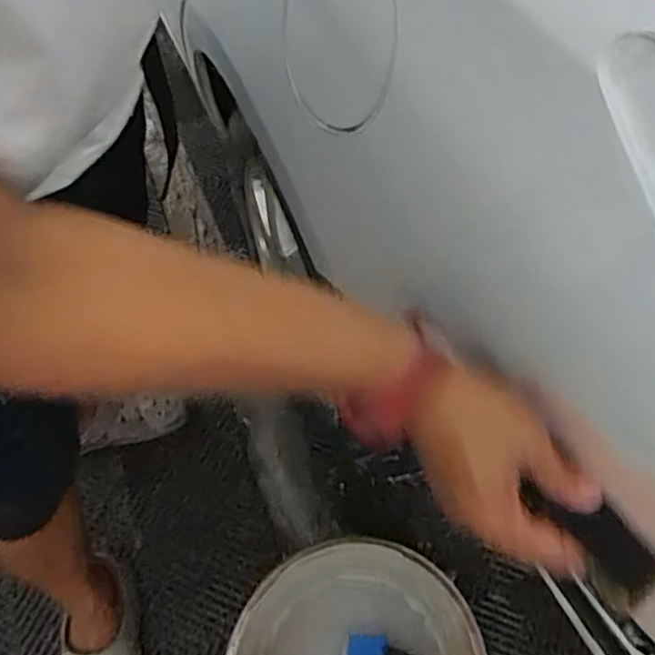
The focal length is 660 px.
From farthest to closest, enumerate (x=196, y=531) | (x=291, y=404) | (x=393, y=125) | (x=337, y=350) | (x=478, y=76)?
(x=291, y=404), (x=196, y=531), (x=393, y=125), (x=478, y=76), (x=337, y=350)

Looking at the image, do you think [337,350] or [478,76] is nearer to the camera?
[337,350]

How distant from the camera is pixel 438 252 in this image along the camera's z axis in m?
0.48

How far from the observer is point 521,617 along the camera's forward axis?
3.594 ft

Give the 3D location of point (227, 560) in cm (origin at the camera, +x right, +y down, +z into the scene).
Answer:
(-16.1, 38.2, 114.1)

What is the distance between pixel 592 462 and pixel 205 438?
917mm

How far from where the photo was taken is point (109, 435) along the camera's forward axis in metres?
1.20

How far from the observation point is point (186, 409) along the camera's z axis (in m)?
1.24

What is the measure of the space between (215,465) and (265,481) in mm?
94

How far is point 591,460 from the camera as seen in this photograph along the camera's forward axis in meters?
0.41

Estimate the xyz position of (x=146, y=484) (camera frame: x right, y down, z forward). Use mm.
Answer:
(-308, 265, 1186)

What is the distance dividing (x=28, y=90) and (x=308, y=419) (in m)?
1.09

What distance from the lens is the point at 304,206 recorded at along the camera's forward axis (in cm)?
62.7

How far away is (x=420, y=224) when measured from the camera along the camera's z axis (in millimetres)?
492

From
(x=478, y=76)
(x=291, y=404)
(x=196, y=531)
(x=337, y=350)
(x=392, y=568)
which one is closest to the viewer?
(x=337, y=350)

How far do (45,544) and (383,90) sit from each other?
0.68 meters

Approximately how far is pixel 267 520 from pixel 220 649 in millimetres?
206

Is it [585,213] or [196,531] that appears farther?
[196,531]

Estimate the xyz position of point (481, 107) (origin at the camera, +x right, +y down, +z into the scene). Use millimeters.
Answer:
(100, -143, 411)

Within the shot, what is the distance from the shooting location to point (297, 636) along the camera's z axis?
0.95 metres

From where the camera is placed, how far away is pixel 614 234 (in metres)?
0.35

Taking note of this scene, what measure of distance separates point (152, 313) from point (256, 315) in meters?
0.05

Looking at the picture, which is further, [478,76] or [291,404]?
[291,404]
